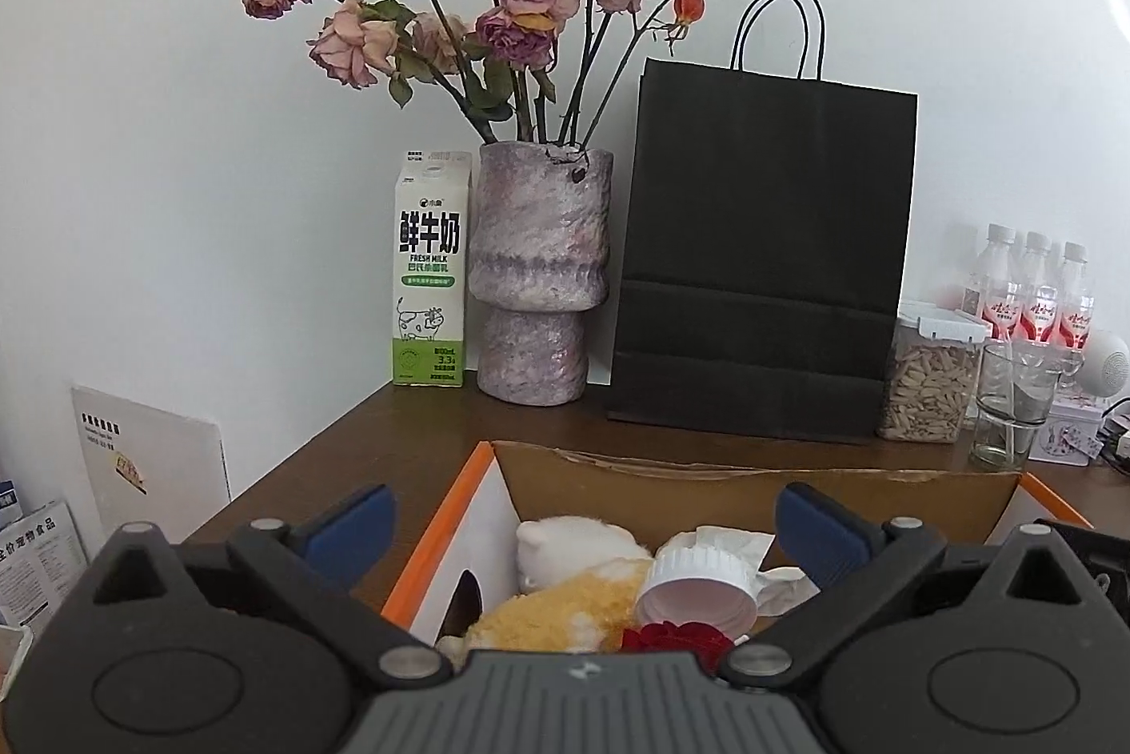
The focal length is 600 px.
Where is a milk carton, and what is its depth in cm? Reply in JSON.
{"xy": [429, 272], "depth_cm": 55.4}
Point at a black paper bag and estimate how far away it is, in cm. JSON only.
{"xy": [772, 189], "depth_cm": 48.7}
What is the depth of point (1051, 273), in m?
0.525
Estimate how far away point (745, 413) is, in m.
0.521
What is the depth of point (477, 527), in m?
0.253
